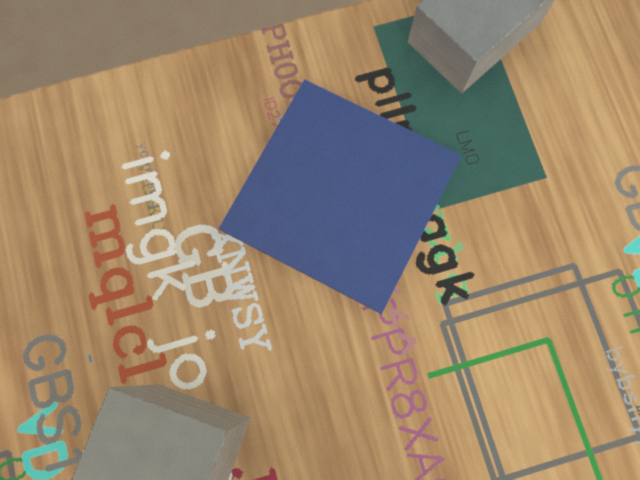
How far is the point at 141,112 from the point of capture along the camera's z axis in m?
0.280

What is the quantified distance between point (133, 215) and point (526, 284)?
17.0 cm

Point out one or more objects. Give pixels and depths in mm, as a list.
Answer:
- tile (341, 195): 268 mm

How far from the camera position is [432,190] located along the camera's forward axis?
0.268m

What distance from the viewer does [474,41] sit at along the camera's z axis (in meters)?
0.253

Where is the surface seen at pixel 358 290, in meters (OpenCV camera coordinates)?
(0.016, 0.021, 0.259)

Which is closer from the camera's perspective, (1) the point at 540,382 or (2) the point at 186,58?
(1) the point at 540,382

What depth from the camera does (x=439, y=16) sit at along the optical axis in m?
0.256

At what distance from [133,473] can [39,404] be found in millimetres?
85

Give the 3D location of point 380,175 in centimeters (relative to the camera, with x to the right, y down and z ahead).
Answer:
(2.6, -2.8, 27.0)

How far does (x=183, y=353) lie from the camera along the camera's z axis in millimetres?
257

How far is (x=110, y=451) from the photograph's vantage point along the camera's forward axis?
191 millimetres

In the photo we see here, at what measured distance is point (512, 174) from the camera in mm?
272

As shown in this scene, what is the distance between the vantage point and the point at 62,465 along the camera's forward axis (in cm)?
24.8

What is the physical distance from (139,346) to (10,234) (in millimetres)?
76

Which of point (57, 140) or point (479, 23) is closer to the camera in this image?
point (479, 23)

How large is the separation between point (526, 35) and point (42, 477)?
28.0cm

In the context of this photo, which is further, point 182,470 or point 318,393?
point 318,393
